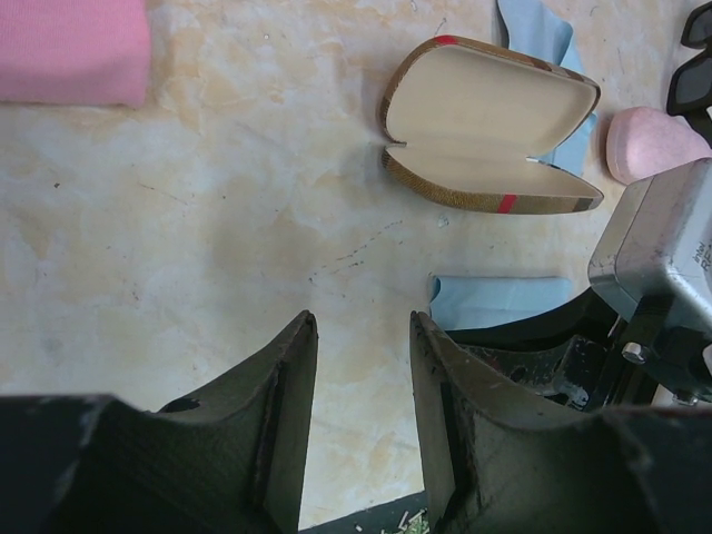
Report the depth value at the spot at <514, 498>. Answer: 55 millimetres.
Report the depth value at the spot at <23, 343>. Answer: 157 millimetres.
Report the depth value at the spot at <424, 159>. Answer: 243 millimetres.
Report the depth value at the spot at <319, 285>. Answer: 224 millimetres.
